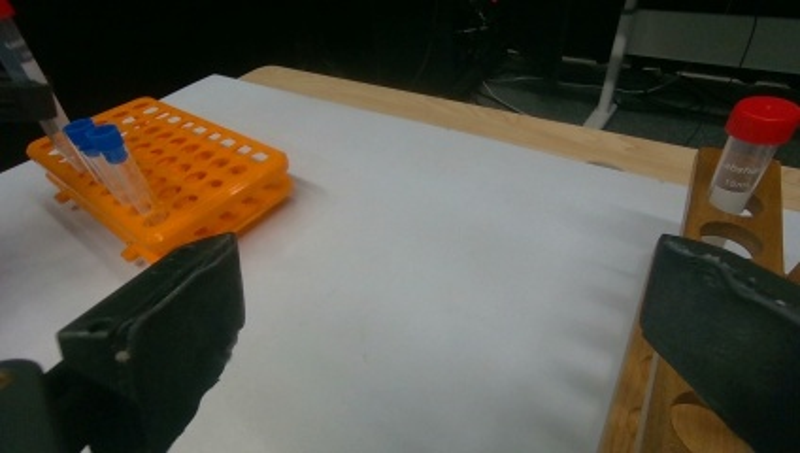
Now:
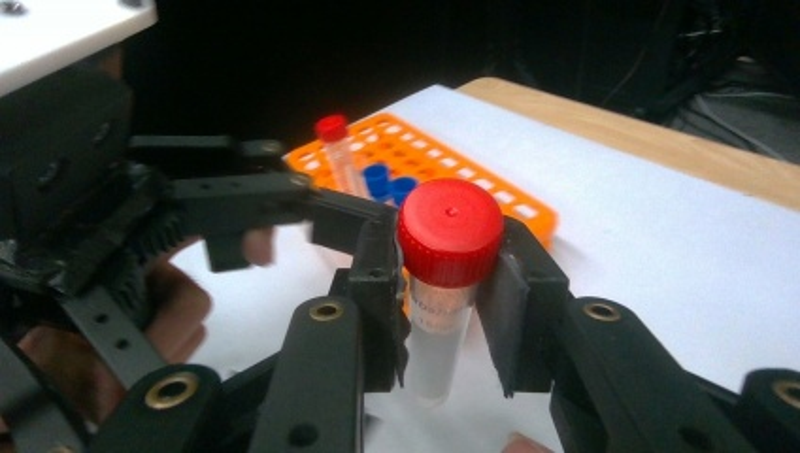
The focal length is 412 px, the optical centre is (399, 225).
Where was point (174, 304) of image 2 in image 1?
out of view
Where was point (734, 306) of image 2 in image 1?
[425, 203]
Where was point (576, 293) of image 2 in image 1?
[314, 218]
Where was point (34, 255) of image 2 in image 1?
out of view
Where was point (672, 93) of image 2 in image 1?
[462, 80]
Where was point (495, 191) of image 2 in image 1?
[238, 147]
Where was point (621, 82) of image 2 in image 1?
[418, 72]
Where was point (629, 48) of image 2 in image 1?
[418, 42]
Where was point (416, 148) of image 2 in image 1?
[170, 123]
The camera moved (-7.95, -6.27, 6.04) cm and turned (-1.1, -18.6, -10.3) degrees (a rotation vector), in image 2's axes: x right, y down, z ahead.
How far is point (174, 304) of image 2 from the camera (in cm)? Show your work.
In image 1: out of view, so can't triangulate
Depth: about 15.5 cm
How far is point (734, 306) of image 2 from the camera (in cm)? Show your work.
In image 1: (425, 203)
Lens distortion: small
Without the rotation = (425, 203) rotated by (1.1, 18.6, 10.3) degrees = (571, 211)
Shift in x = 571 - 734 = -163 px
Pixels from centre = 571 - 399 = 172 px
Depth = (focal length * move right - pixels from centre * move ahead) / shift = (412 * (-7.95) - 172 * 6.04) / (-163) = (-3275.4 - 1038.88) / (-163) = -4314.28 / (-163) = 26.5 cm
